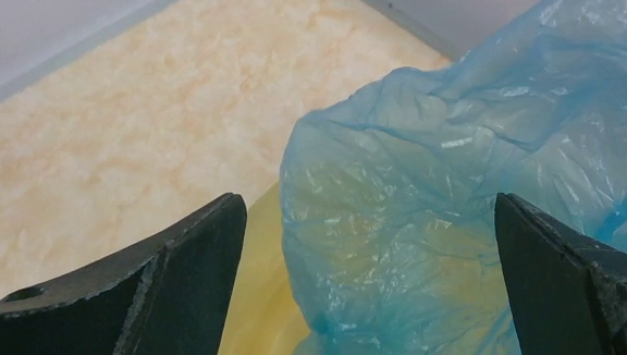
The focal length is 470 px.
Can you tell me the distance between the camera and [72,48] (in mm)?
629

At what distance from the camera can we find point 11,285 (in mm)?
488

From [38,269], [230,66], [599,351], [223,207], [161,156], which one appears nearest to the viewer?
[599,351]

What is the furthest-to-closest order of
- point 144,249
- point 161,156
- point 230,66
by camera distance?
point 230,66, point 161,156, point 144,249

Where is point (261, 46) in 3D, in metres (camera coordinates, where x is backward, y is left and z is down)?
(-0.646, 0.069, -0.180)

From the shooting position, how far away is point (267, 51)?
64.2 centimetres

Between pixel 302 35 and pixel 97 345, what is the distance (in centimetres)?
62.6

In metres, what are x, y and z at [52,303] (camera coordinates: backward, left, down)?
(-0.073, 0.037, 0.018)

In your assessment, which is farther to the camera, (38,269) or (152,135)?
(152,135)

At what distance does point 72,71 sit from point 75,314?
619 millimetres

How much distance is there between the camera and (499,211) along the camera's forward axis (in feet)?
0.48

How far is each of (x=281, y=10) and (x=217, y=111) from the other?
0.651 ft

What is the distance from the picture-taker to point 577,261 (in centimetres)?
8.8

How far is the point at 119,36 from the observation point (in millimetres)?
642

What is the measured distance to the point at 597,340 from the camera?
80 millimetres

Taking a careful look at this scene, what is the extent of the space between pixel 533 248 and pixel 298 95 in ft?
1.70

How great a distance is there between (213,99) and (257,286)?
9.58 inches

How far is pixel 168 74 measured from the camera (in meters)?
0.62

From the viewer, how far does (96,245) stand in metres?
0.51

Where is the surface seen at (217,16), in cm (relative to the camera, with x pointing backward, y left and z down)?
(-66.8, 13.4, -22.7)

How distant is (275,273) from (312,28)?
356mm

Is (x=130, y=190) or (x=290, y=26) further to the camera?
(x=290, y=26)

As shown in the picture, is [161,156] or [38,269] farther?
[161,156]
